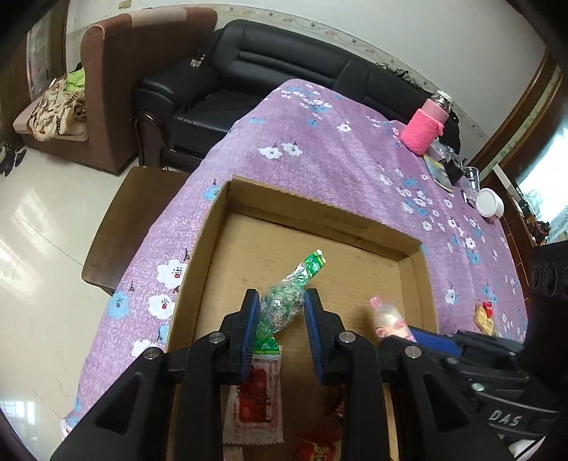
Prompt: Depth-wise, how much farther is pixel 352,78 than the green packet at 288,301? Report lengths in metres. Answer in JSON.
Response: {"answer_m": 0.89}

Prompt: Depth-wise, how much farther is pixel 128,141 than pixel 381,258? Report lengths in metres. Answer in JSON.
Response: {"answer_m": 0.72}

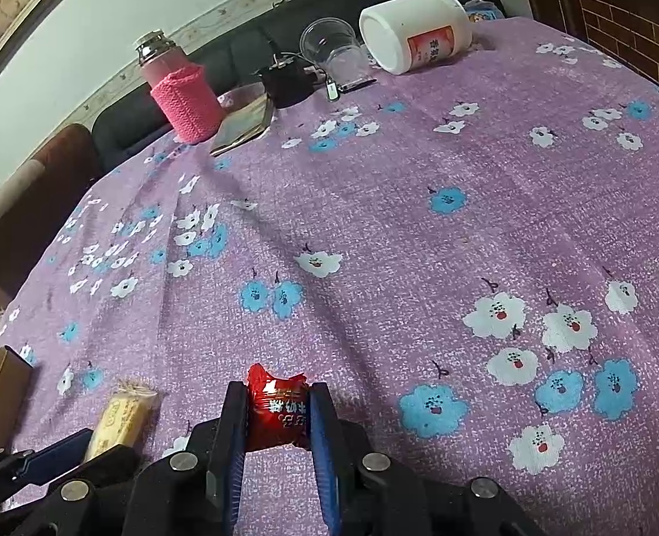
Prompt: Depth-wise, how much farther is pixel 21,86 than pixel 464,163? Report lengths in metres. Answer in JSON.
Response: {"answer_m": 1.04}

